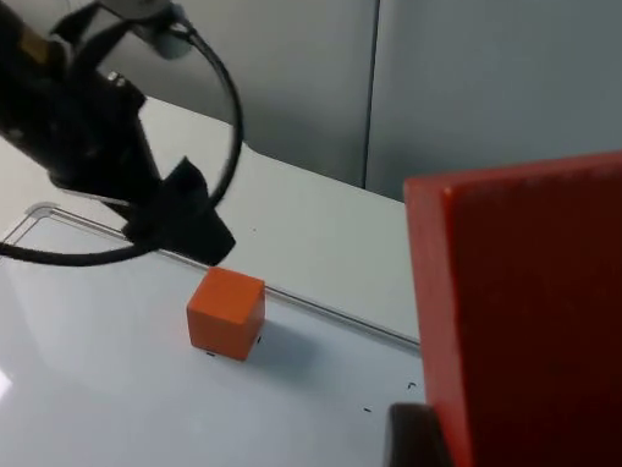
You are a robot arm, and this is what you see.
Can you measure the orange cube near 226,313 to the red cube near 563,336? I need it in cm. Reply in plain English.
The Euclidean distance from the orange cube near 226,313 to the red cube near 563,336 measures 50.1 centimetres.
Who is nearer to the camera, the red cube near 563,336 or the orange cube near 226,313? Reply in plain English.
Of the red cube near 563,336 and the orange cube near 226,313, nearest the camera position is the red cube.
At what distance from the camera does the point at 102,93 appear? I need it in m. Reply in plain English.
The point at 102,93 sits 0.400 metres from the camera.
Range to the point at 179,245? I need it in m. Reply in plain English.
The point at 179,245 lies at roughly 0.430 metres from the camera.
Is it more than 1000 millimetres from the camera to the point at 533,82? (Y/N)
N.
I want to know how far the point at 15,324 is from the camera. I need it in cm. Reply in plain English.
In camera coordinates, the point at 15,324 has a depth of 63.7 centimetres.
